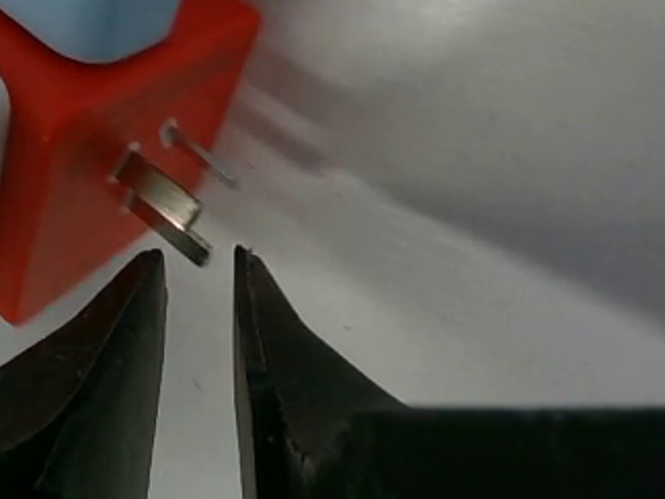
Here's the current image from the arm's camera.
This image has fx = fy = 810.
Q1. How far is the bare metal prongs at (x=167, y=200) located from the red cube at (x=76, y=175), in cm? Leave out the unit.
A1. 1.9

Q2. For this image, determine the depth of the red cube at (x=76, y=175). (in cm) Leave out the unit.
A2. 13.3

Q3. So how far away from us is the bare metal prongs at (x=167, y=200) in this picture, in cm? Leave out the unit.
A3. 14.7

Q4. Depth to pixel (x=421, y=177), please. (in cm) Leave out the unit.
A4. 16.1

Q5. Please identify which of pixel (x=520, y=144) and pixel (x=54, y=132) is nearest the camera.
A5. pixel (x=54, y=132)

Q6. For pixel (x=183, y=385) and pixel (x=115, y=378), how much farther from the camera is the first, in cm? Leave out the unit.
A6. 13.6

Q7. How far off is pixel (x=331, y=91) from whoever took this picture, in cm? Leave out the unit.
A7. 16.1

